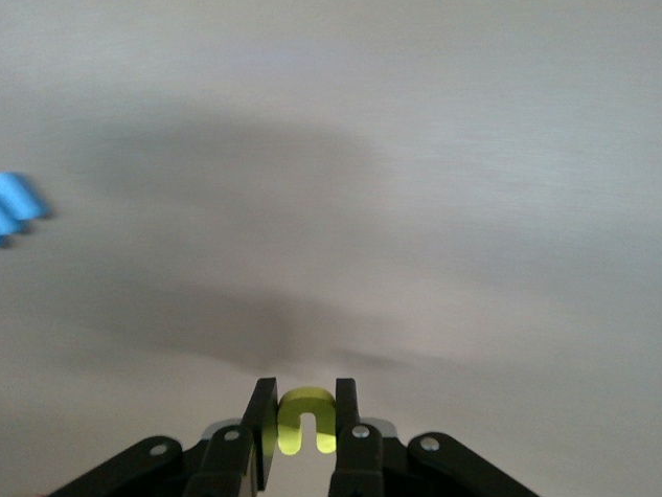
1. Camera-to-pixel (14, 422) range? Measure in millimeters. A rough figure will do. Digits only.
220
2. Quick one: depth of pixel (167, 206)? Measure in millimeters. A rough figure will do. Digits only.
191
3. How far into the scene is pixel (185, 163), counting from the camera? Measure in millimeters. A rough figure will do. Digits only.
186
